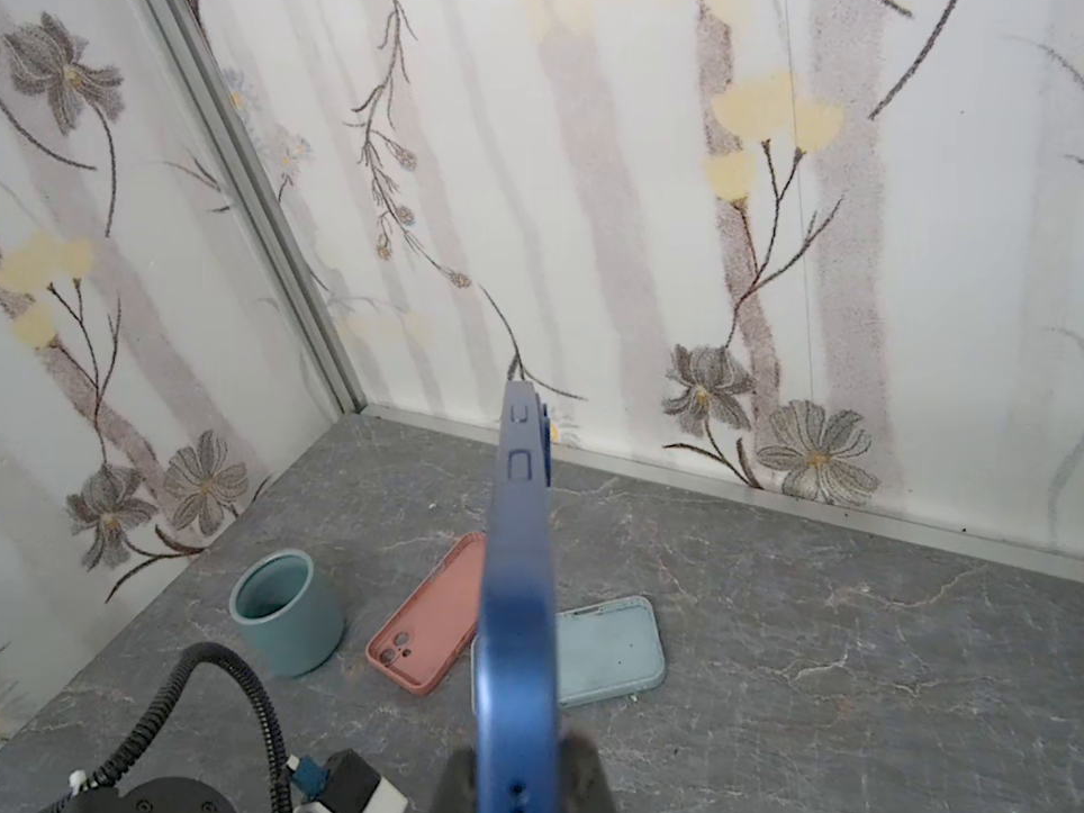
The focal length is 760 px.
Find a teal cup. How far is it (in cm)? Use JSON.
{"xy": [283, 605], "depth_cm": 68.8}
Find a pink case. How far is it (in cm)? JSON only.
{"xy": [426, 633], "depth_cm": 65.7}
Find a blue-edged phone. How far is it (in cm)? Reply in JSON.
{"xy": [502, 806], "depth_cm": 7.1}
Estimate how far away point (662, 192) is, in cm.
61.5
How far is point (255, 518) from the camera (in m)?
0.861
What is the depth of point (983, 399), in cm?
56.0
